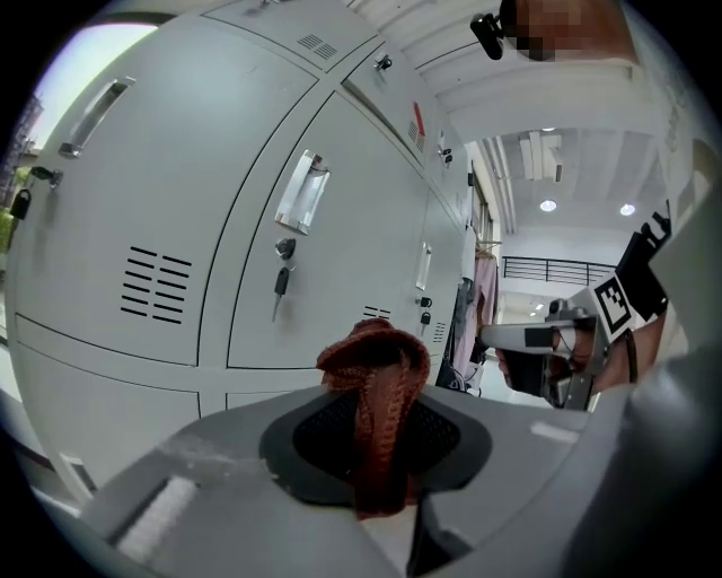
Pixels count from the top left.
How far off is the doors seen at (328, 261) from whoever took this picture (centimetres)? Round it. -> 22 cm
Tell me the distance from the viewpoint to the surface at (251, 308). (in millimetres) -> 163 mm
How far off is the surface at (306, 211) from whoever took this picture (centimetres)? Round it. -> 19 cm
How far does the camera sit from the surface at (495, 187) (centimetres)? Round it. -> 254 cm
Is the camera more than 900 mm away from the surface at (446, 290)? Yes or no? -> no
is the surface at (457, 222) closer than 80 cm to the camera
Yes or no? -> yes
